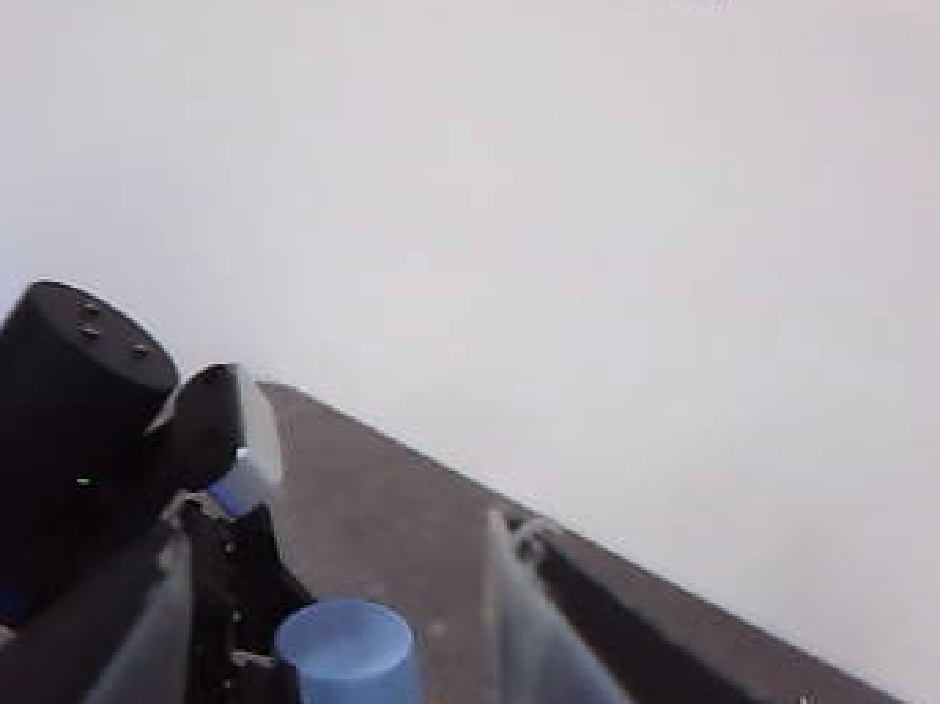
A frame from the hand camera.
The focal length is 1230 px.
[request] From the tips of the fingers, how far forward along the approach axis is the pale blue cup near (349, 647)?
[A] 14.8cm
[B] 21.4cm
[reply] [B]
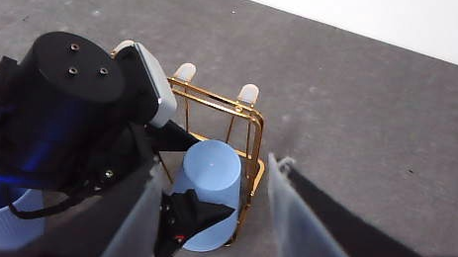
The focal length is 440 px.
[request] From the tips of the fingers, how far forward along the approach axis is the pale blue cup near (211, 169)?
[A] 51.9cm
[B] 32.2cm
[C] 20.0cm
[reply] [C]
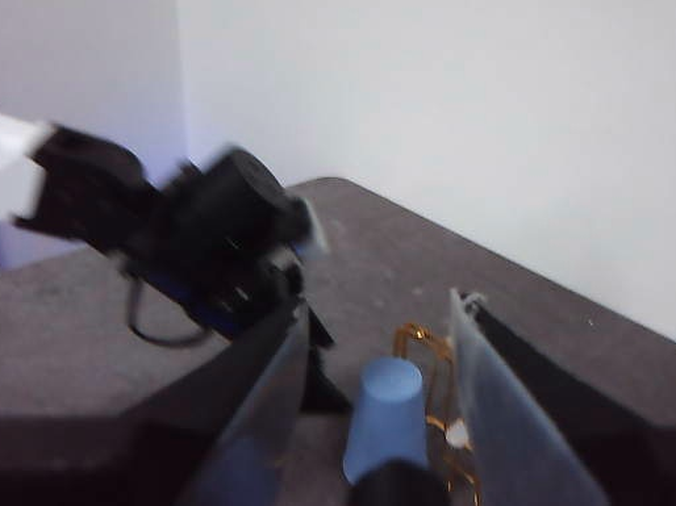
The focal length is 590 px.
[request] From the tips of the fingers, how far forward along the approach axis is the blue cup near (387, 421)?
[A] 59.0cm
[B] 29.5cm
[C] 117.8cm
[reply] [B]
